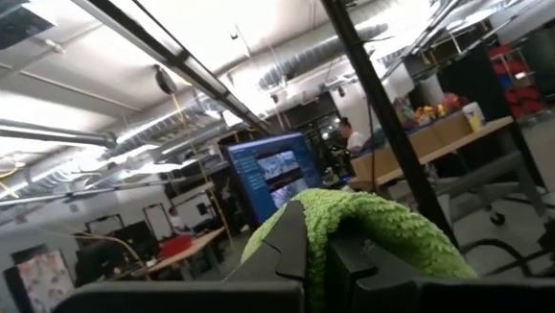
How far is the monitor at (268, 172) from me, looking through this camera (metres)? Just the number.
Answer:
1.44
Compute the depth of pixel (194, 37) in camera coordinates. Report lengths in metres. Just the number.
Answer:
3.43
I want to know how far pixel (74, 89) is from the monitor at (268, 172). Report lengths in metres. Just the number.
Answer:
3.25
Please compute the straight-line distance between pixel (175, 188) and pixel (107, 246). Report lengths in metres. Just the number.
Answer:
1.59
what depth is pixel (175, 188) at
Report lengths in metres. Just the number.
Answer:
5.63
